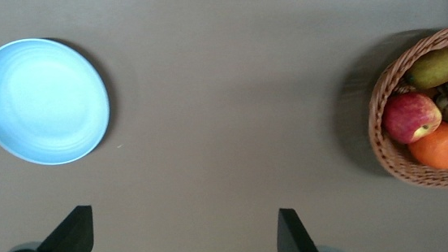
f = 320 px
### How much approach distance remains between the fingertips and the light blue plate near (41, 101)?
Close to 33.2 cm.

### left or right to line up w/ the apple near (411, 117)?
Right, judging by the image.

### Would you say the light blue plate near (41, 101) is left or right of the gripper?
Left for the light blue plate near (41, 101).

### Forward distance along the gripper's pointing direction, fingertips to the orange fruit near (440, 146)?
28.2 cm along the approach axis.

